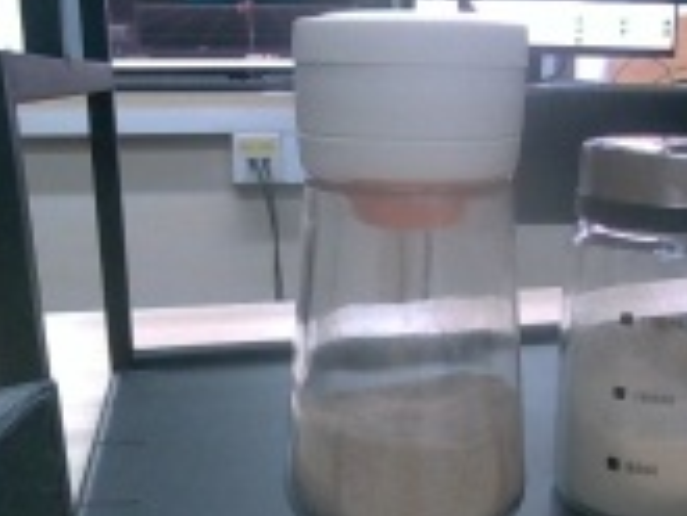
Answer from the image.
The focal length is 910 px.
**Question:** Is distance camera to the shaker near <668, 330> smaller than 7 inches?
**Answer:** No

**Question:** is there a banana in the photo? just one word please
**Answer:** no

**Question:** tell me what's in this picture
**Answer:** two clear containers partly filled with pale powdery or grainy stuff stand on a dark surface, with screens and a wall outlet behind them.

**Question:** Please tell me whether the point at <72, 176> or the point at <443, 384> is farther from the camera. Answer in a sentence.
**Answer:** Of the point at <72, 176> and the point at <443, 384>, the more remote from the camera is the point at <72, 176>.

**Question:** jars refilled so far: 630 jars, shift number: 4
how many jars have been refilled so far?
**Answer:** 630 jars

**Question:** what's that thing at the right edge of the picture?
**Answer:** it's a clear jar with a silvery lid and pale contents.

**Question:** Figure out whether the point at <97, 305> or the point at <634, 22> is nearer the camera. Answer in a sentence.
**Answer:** In the depth comparison of the point at <634, 22> and the point at <97, 305>, the closer one is the point at <97, 305>.

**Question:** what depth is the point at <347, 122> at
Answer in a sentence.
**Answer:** From the lens, the point at <347, 122> is about 9.3 inches away.

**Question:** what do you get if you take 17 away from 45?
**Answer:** 28

